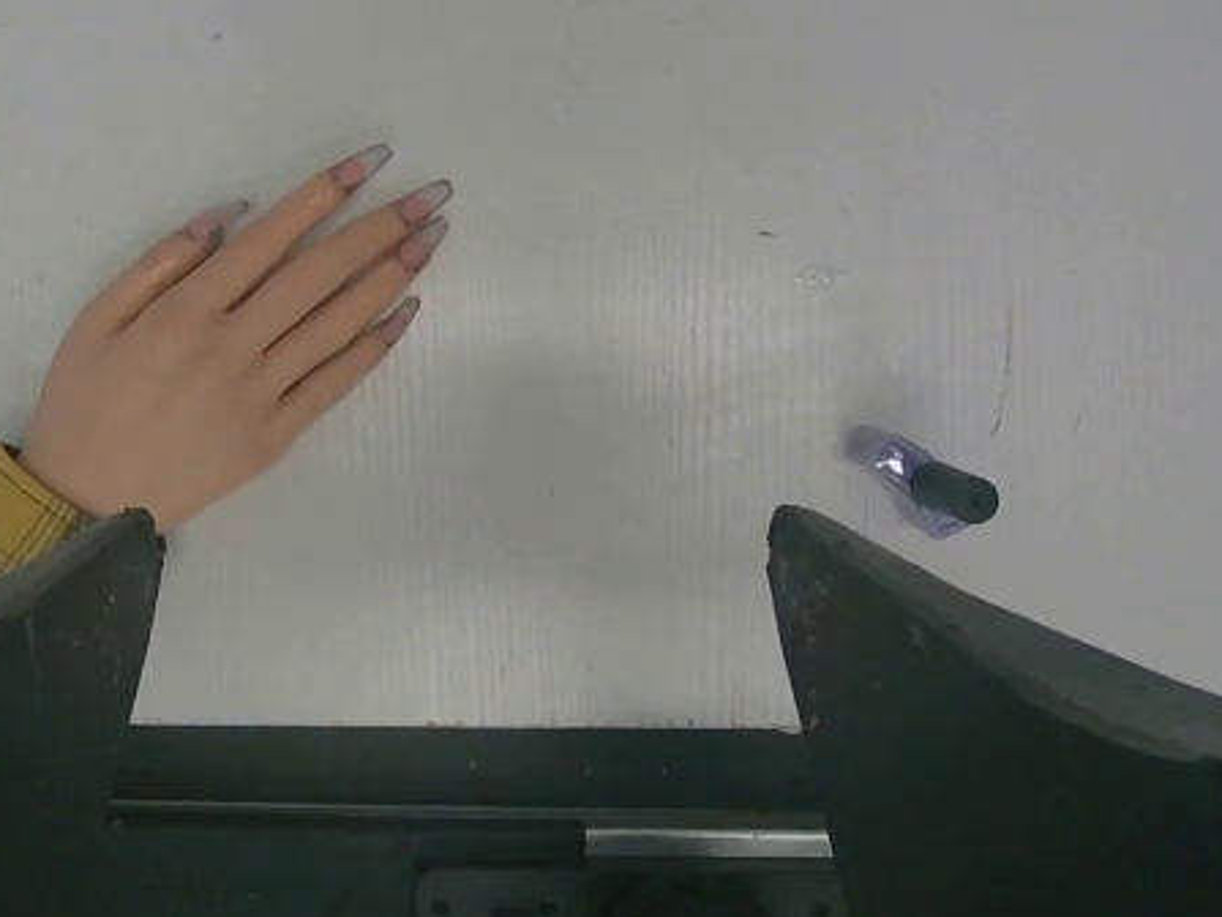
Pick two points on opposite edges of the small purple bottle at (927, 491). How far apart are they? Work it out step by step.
True span ~ 5.3 cm
Edge pixels: (846, 450), (982, 520)
Span in the image = sqrt((982 - 846)**2 + (520 - 450)**2) = 153 px
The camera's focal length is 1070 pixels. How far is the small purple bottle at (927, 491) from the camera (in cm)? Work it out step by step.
Distance from the camera = focal length * true span / span in the image = 1070 * 5.3 / 153 = 37.1 cm
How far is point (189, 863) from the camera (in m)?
0.408
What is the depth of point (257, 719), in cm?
40.4
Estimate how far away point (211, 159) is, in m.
0.392
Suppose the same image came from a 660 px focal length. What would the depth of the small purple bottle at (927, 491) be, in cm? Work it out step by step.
Distance from the camera = focal length * true span / span in the image = 660 * 5.3 / 153 = 22.9 cm
